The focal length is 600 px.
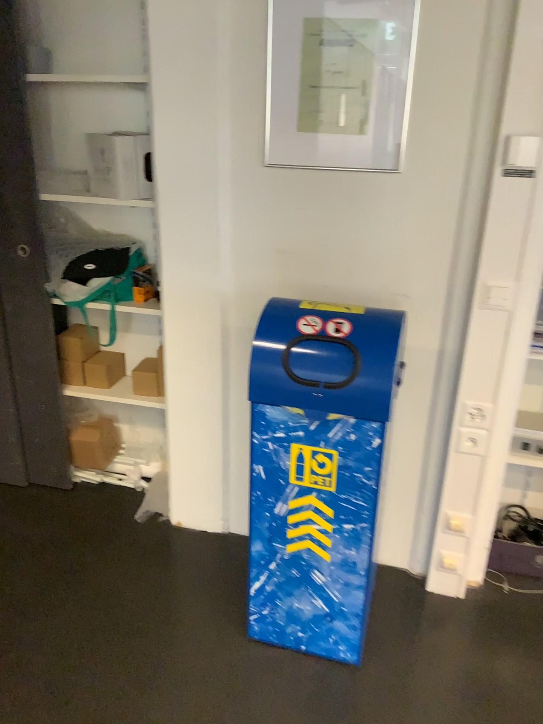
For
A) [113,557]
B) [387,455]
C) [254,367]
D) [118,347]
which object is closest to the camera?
[254,367]

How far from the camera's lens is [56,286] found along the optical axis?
2.34m

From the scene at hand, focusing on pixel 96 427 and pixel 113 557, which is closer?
pixel 113 557

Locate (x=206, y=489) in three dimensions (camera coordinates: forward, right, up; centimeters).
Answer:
(233, -25, -52)

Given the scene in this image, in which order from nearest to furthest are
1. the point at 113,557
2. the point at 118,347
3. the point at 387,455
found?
the point at 387,455
the point at 113,557
the point at 118,347

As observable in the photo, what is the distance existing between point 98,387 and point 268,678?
1.32m

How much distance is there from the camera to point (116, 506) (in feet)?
8.32

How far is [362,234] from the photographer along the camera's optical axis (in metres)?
1.85

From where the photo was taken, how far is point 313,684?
5.82ft

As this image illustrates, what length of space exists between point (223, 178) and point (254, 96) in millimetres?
257

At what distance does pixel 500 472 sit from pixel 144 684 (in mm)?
1312

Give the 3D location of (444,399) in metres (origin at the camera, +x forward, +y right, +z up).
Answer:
(1.95, 0.56, -0.14)

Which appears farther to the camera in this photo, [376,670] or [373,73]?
[376,670]

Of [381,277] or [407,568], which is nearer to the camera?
[381,277]

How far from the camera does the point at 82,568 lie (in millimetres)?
2191

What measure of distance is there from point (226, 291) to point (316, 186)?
46cm

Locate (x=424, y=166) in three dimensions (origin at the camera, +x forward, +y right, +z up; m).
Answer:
(1.74, 0.44, 0.54)

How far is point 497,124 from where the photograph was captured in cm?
159

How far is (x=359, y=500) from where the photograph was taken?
163cm

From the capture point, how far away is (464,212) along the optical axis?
175 cm

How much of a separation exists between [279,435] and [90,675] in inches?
36.7

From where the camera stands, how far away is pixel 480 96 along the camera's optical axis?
5.33ft

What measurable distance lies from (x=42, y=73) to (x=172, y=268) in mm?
974
